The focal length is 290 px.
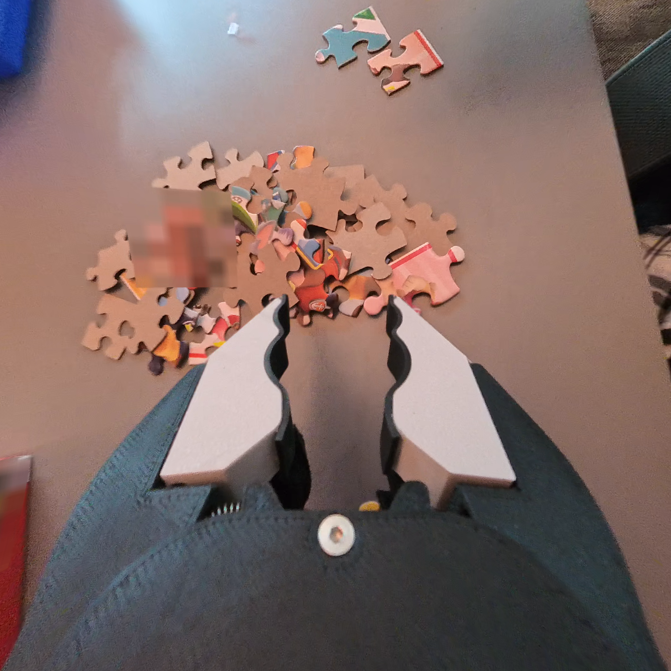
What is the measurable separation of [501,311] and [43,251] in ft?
1.079

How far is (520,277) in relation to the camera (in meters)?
0.159

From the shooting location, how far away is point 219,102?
8.62 inches

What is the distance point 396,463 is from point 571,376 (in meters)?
0.129

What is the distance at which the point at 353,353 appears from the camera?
0.561ft

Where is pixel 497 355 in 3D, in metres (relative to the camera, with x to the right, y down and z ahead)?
(0.087, 0.011, 0.156)

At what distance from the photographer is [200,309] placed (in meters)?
0.194

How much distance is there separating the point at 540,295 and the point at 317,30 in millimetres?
242

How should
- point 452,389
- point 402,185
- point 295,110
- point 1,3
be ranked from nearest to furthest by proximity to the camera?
point 452,389
point 402,185
point 295,110
point 1,3

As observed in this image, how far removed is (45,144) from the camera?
0.248 m

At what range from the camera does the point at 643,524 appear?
13.3cm

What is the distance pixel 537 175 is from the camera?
165 mm

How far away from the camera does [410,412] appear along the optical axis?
0.076 metres

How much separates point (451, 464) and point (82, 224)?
295mm

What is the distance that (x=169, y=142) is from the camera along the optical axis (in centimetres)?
22.3

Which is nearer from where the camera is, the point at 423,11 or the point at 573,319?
the point at 573,319

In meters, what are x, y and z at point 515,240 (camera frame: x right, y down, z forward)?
(0.101, -0.053, 0.163)

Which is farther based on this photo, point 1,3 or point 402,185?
point 1,3

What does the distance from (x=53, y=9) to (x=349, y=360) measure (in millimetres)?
430

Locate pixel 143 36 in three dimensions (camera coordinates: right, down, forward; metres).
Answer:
(-0.160, -0.250, 0.245)

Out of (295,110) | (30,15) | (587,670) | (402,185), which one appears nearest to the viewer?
(587,670)

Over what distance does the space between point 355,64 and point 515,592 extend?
27.4 cm
